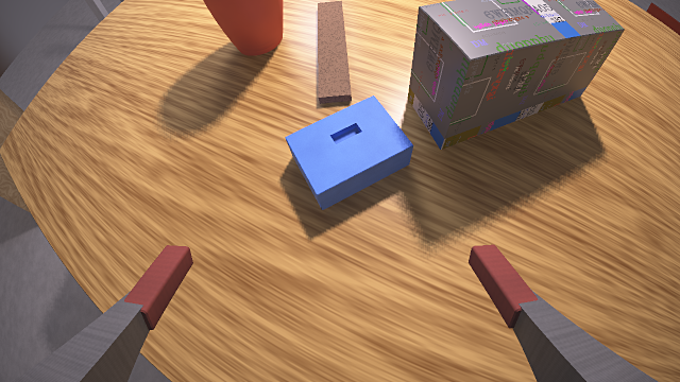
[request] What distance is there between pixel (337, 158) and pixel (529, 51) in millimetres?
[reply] 178mm
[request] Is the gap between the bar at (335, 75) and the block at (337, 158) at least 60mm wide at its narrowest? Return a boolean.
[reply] False
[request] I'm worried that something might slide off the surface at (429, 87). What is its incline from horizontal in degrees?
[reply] 90°
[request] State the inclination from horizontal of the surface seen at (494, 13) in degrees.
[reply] 0°
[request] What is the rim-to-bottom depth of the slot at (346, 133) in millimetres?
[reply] 7mm
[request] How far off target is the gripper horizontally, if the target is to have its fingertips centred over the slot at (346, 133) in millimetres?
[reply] 132mm
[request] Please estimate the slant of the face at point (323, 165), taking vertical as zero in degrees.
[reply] 90°
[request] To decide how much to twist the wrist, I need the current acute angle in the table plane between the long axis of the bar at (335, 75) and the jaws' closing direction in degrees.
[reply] 88°
